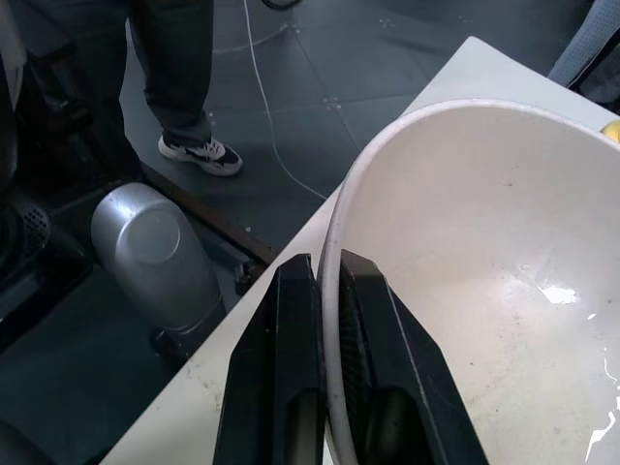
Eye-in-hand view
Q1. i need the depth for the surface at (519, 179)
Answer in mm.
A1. 129 mm

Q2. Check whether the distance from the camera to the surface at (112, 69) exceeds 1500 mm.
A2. no

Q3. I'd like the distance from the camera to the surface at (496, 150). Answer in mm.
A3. 122 mm

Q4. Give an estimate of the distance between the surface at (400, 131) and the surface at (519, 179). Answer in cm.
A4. 6.1 cm

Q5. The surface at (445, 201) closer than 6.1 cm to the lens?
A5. no

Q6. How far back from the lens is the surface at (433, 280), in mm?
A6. 137 mm

